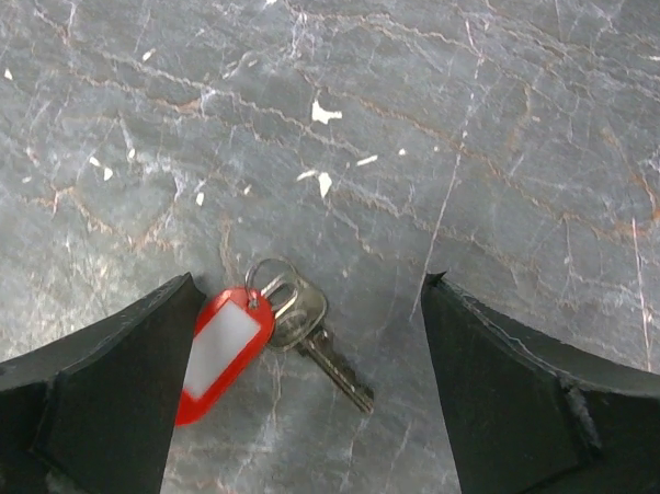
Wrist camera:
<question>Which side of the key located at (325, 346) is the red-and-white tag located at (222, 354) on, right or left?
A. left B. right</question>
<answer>A</answer>
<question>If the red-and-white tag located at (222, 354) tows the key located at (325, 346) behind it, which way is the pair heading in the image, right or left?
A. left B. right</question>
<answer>A</answer>
